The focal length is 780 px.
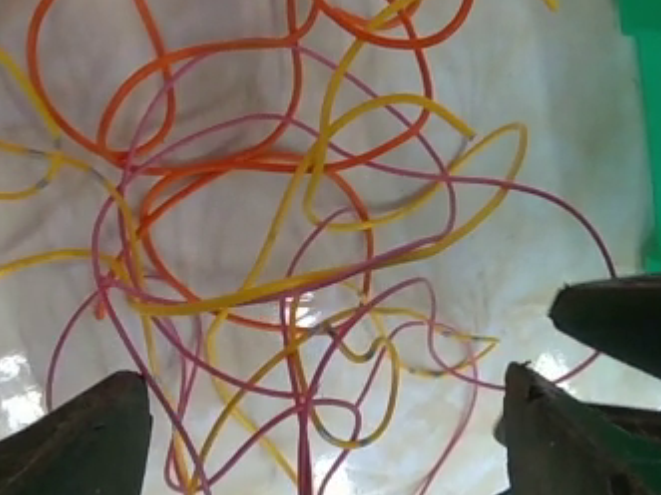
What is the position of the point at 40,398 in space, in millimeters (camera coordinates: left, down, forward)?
(68, 36, 181)

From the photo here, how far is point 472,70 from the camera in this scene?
0.709ft

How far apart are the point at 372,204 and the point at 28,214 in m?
0.09

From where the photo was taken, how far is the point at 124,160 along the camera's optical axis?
175mm

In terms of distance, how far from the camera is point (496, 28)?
21.6 cm

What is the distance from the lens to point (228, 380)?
0.20m

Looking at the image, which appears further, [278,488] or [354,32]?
[278,488]

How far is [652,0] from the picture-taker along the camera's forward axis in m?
0.23

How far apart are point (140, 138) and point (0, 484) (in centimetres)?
10.3

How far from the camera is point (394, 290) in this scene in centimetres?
22.1

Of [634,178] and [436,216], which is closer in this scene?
[436,216]

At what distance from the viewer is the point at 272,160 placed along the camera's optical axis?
19.4 centimetres

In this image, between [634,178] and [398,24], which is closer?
[398,24]

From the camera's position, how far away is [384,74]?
20.3 centimetres

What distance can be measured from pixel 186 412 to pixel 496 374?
10.2 centimetres

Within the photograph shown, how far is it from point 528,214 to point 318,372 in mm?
80

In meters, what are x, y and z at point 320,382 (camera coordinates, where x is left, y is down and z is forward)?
(0.003, 0.038, 0.217)
